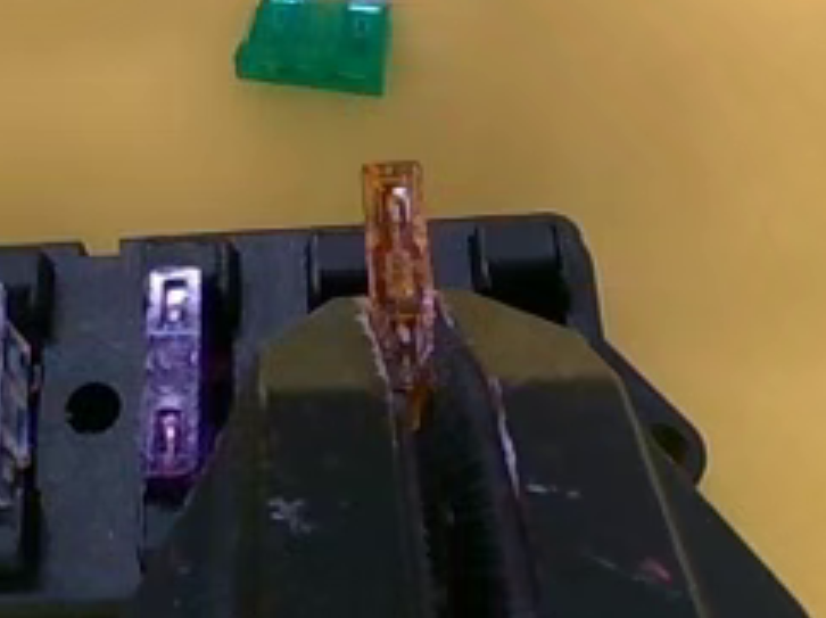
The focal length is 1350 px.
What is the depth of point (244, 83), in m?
0.162
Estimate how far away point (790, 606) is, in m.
0.066
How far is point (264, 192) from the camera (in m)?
0.153
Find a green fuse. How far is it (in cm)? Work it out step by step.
Location: (308, 39)
Edges: (253, 21), (386, 34)
Span in pixels = sqrt((386 - 253)^2 + (34 - 21)^2) = 134 px
True span ≈ 1.6 cm
Depth = focal length * true span / span in pixels = 1350 * 1.6 / 134 = 16.1 cm
